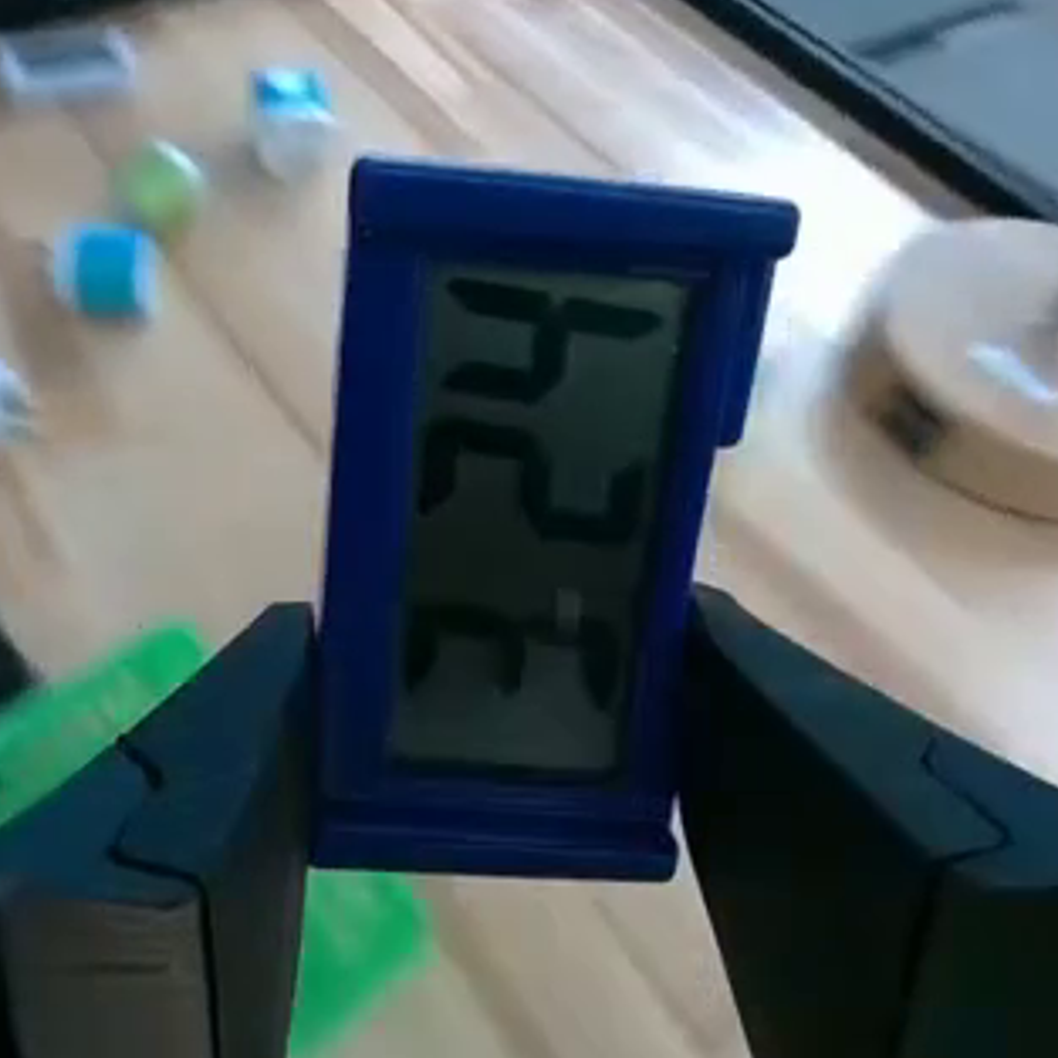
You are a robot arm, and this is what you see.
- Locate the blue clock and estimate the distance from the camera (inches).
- 518,606, 3.8in
